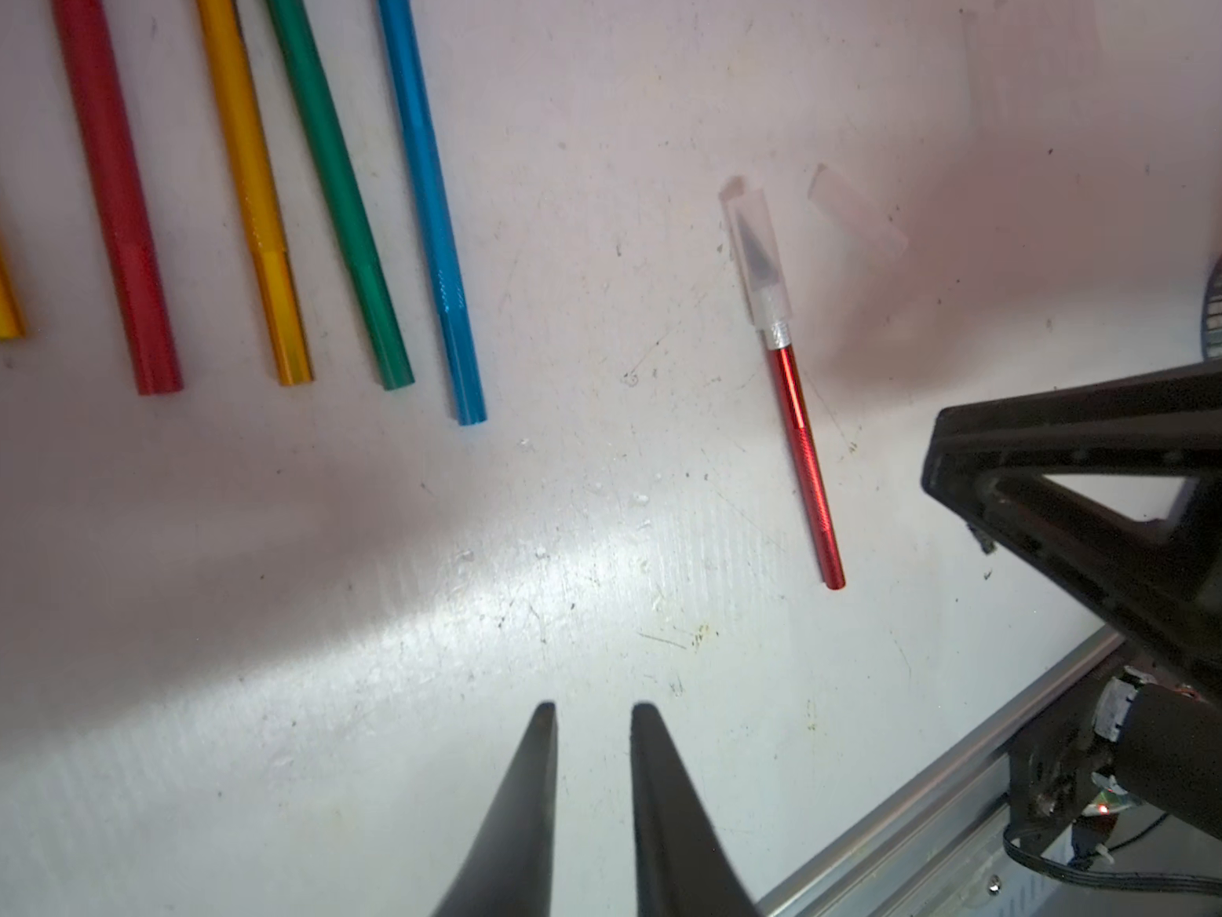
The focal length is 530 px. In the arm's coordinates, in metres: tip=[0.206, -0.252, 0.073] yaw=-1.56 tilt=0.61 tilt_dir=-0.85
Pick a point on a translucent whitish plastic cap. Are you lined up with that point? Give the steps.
Translucent whitish plastic cap: pixel (745, 205)
Where the gripper would land if lowered vertically: (495, 614)
Error right in the image ≈ 0.078 m
Error up in the image ≈ 0.112 m
Image right, in the arm's axes = (cos(yaw), sin(yaw)) = (cos(-1.56), sin(-1.56)) = (0.011, -1.000)
Image up, in the arm's axes = (-sin(yaw), cos(yaw)) = (1.000, 0.011)
Move = error right × image right + error up × image up = 0.078 × (0.011, -1.000) + 0.112 × (1.000, 0.011) = (0.113, -0.077) m
Target = tip + move = (0.206, -0.252) + (0.113, -0.077) = (0.319, -0.329) m
Distance to move = √(0.113² + (-0.077)²) = 0.137 m
Lined up (within 0.02 m)? 0.137 ≥ 0.02, so no
